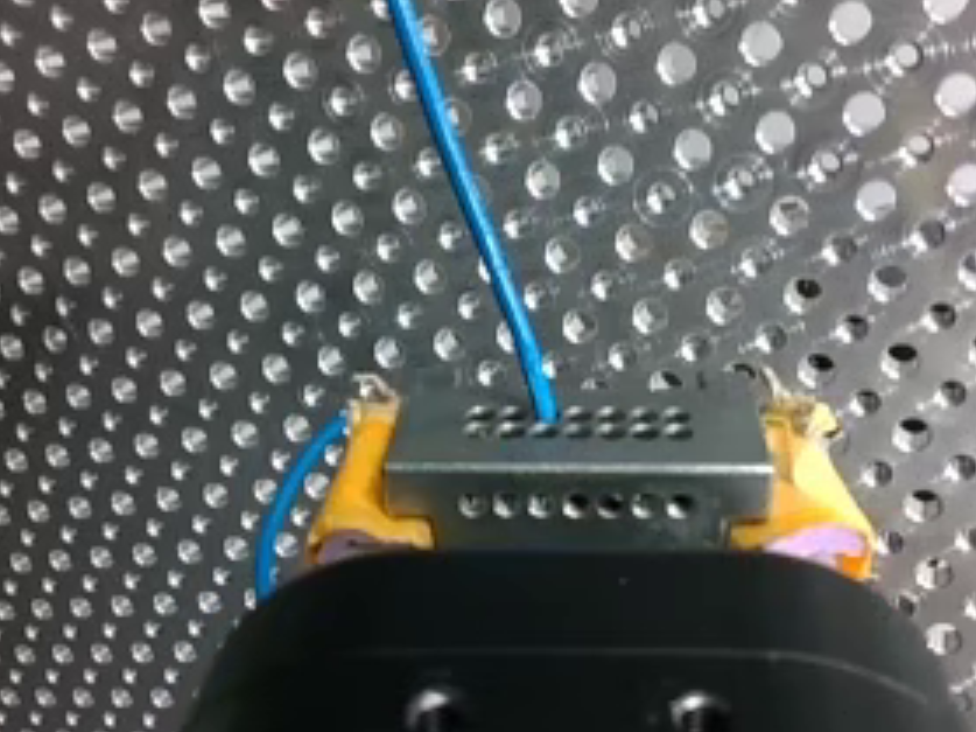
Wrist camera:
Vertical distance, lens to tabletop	25.3 cm
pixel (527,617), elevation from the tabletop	19.1 cm
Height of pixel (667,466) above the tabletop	15.2 cm
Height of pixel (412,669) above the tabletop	19.9 cm
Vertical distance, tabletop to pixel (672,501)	15.0 cm
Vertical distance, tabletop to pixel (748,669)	19.1 cm
